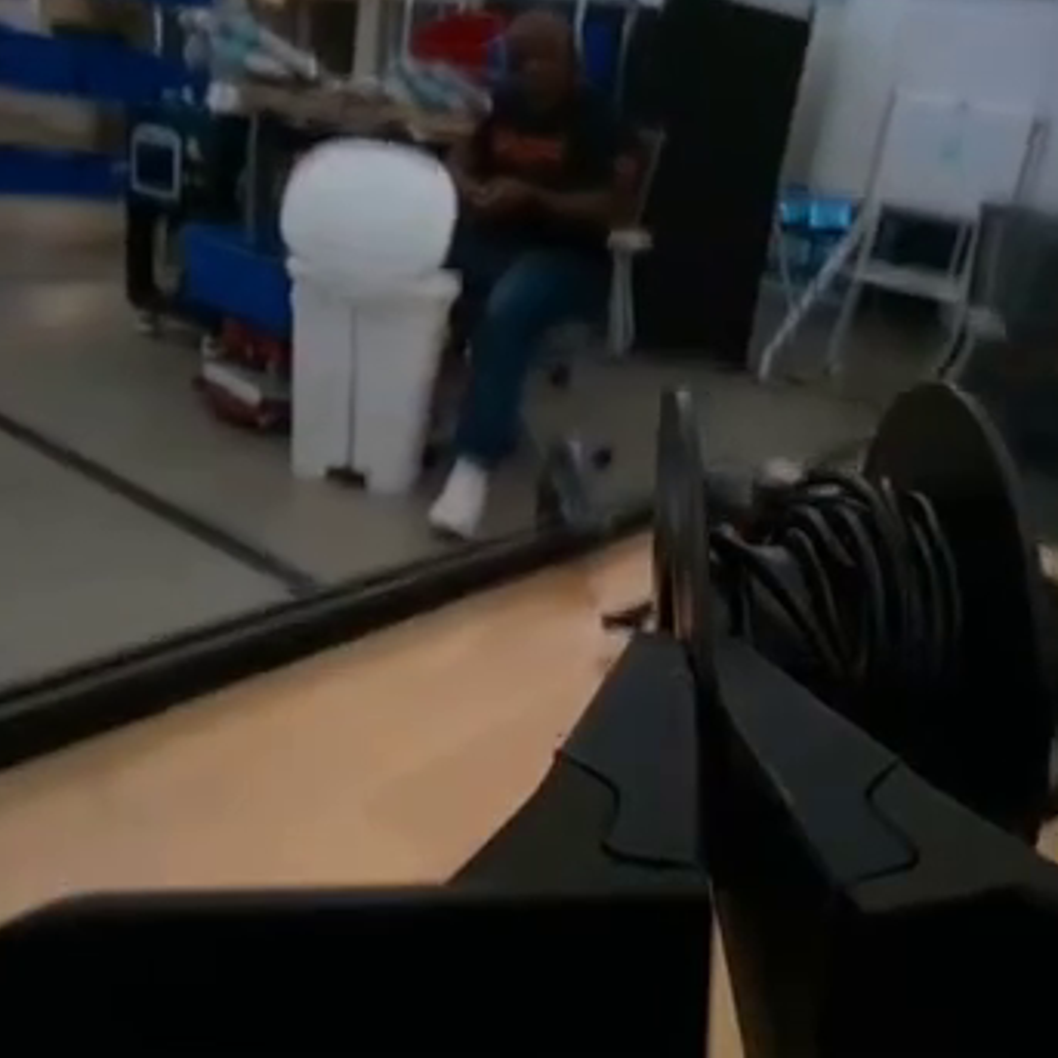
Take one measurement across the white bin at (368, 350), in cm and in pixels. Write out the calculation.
Physical size ≈ 38.6 cm
Edge pixels: (294, 372), (433, 384)
Apparent size = √((433 - 294)² + (384 - 372)²) = 140 px
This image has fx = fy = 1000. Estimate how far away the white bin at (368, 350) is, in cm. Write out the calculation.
Distance = focal length × physical size / apparent size = 1000 × 38.6 / 140 = 275.7 cm
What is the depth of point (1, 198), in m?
4.705
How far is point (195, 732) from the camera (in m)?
0.346
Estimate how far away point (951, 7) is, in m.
3.952
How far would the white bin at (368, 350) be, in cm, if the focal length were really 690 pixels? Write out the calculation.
Distance = focal length × physical size / apparent size = 690 × 38.6 / 140 = 190.2 cm
